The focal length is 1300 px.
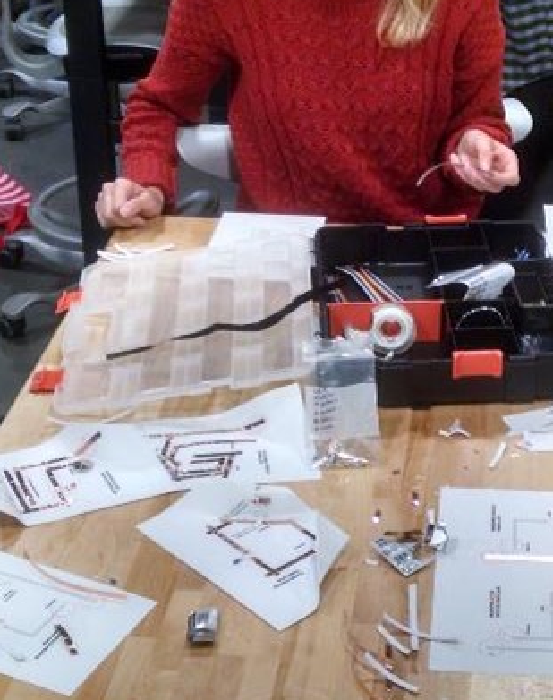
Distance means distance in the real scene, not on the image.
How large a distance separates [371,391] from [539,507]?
231 mm

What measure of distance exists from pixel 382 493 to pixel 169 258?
0.51 metres

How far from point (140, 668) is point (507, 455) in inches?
17.9

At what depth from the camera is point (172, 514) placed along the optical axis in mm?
1312

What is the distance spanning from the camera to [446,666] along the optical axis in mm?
1126

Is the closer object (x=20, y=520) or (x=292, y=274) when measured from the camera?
(x=20, y=520)

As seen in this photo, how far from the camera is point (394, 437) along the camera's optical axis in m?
1.41

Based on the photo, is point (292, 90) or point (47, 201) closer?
point (292, 90)

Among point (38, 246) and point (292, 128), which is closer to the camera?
point (292, 128)

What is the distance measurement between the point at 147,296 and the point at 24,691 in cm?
61

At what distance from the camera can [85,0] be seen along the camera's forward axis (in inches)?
114

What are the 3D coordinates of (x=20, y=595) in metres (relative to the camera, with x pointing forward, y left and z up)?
(1.22, 0.23, -0.22)

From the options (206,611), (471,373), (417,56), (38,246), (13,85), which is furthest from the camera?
(13,85)

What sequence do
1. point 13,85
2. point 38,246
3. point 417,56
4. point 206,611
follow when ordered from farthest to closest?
1. point 13,85
2. point 38,246
3. point 417,56
4. point 206,611

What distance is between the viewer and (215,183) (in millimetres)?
3862

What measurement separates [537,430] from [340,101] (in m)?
0.80

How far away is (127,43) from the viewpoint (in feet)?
10.0

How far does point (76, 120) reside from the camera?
10.0ft

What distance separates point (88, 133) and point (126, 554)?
193 centimetres

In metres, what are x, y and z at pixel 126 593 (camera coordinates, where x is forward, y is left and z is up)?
(1.22, 0.13, -0.22)

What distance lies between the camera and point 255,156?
2143mm

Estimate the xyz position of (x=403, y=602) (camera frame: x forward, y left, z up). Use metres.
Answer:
(1.19, -0.11, -0.22)

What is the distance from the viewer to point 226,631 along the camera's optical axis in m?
1.17
